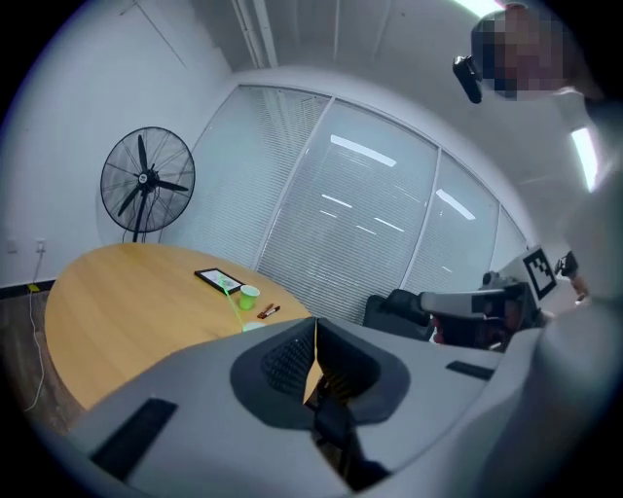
<question>Which is nearer to the camera, would you say: the spot at pixel (x=420, y=324) or the spot at pixel (x=407, y=270)?</question>
<answer>spot at pixel (x=420, y=324)</answer>
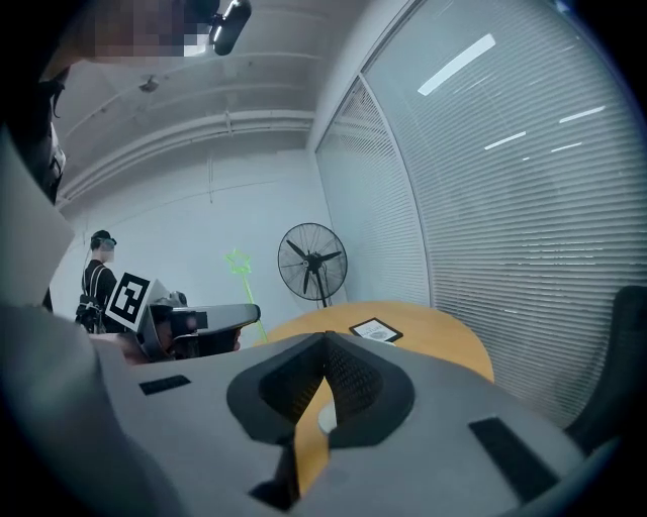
<question>Which is nearer to the camera, would you say: the spot at pixel (x=400, y=317) or the spot at pixel (x=251, y=177)?</question>
<answer>spot at pixel (x=400, y=317)</answer>
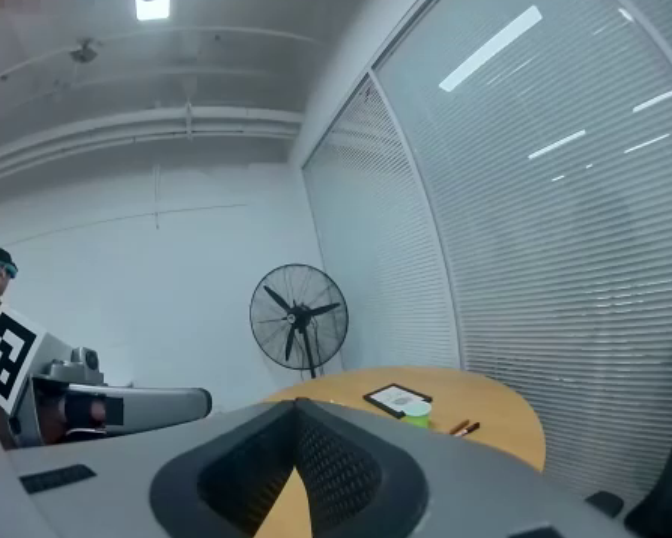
<question>Which is nearer to the camera, would you say: the spot at pixel (x=218, y=87) or the spot at pixel (x=432, y=397)?</question>
<answer>spot at pixel (x=432, y=397)</answer>
